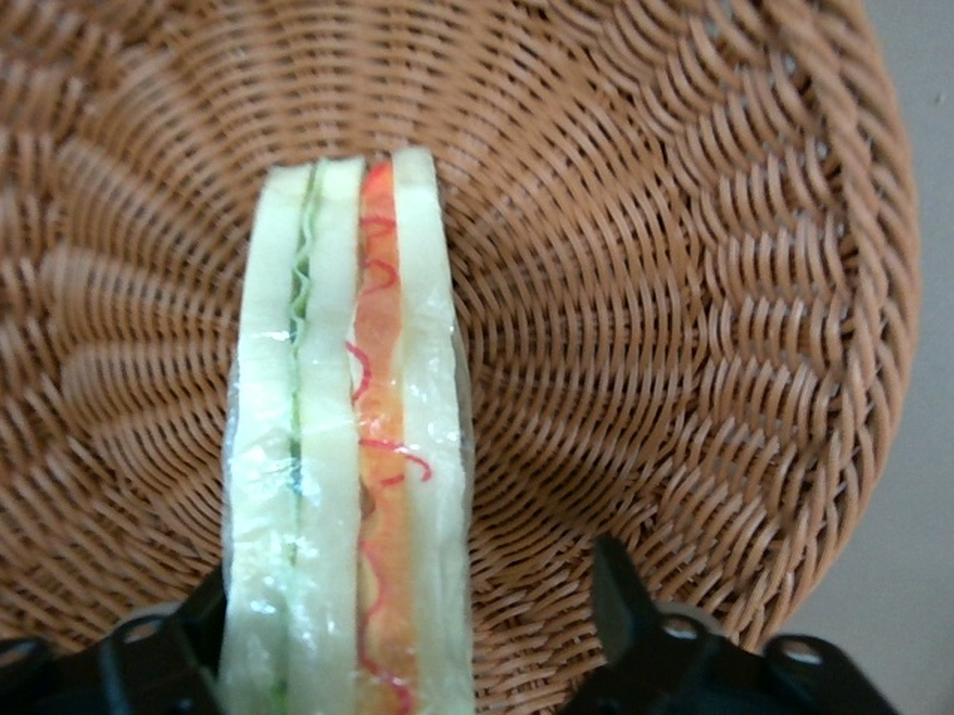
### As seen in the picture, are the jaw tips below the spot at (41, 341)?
Yes.

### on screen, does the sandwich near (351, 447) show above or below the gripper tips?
The sandwich near (351, 447) appears above the gripper tips in the image.

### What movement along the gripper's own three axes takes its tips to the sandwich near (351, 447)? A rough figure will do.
Approximately 2 centimetres to the left, 4 centimetres up and 3 centimetres back.

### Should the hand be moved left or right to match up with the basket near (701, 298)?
The answer is right.

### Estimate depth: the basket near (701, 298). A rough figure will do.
Its depth is about 18 centimetres.

